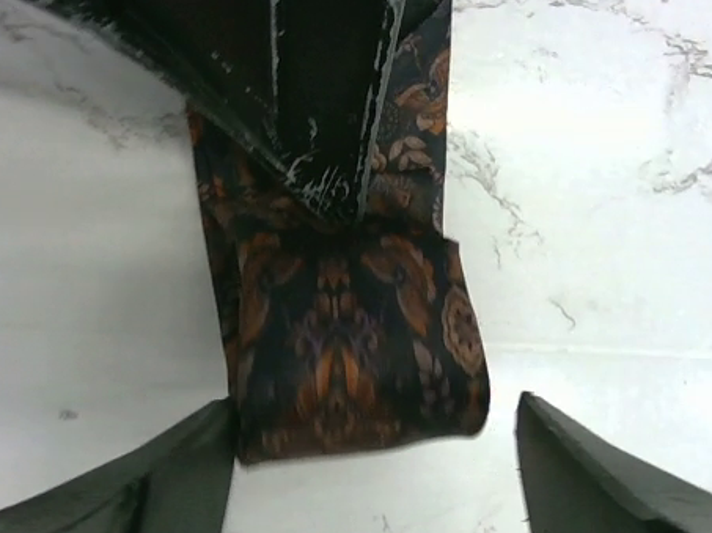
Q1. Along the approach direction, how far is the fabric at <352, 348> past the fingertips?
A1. 0.3 inches

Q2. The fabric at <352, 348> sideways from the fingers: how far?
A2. 0.2 inches left

